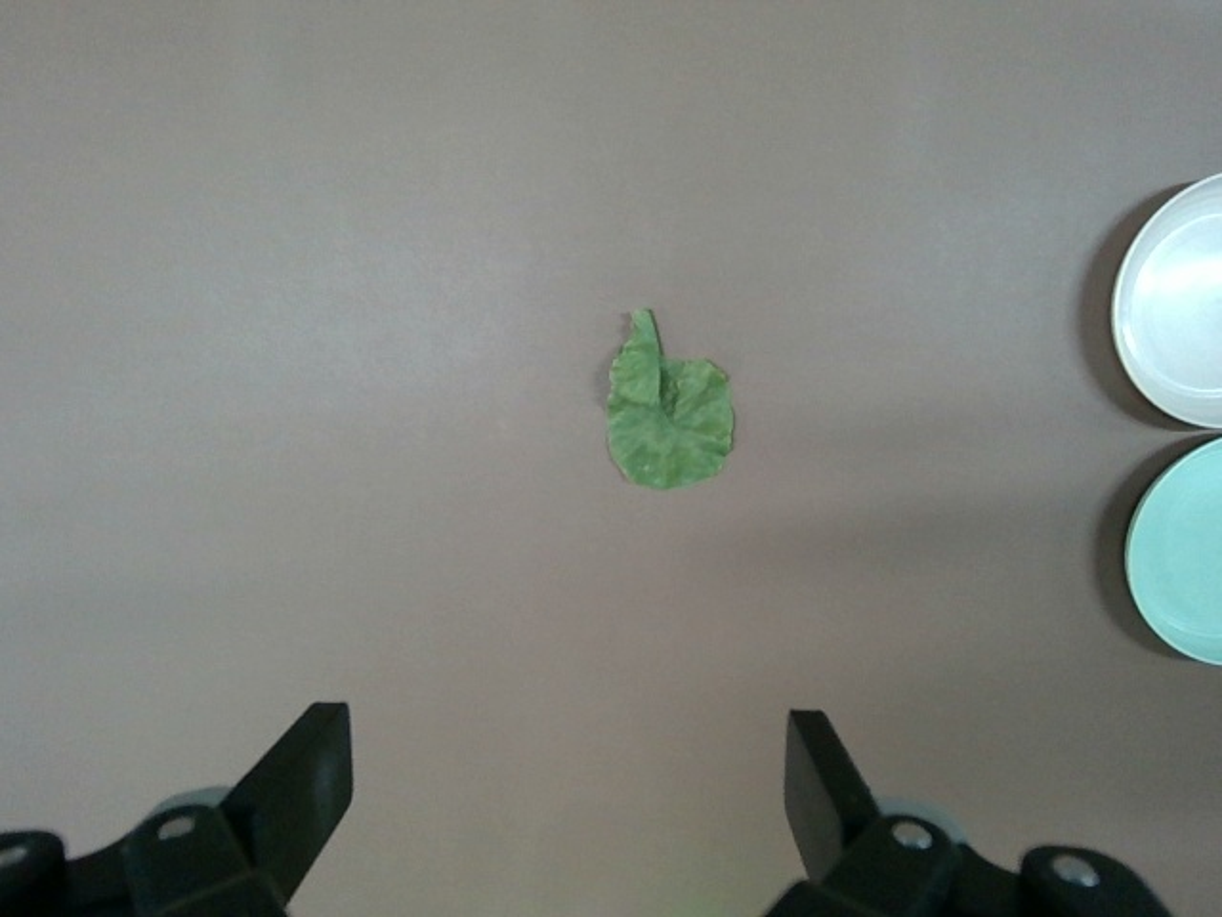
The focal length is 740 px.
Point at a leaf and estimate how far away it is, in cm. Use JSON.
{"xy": [669, 405], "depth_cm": 61.1}
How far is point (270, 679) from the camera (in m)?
0.657
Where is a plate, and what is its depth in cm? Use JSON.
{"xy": [1169, 281], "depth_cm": 58.2}
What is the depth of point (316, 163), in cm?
59.2
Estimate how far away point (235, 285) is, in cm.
60.7
